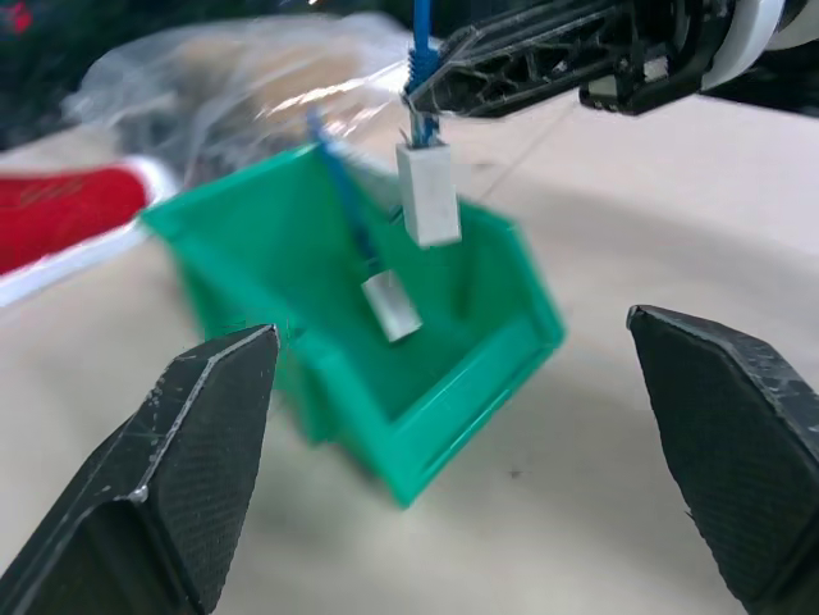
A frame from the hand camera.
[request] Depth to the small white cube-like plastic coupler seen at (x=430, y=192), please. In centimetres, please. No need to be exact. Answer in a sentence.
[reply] Relative to the camera, the small white cube-like plastic coupler seen at (x=430, y=192) sits at a depth of 18cm.
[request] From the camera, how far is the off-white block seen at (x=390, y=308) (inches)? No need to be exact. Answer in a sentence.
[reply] The distance between the lens and the off-white block seen at (x=390, y=308) is 11in.
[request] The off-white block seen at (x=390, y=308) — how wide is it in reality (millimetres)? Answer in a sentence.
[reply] Side to side, the width of the off-white block seen at (x=390, y=308) is about 19mm.
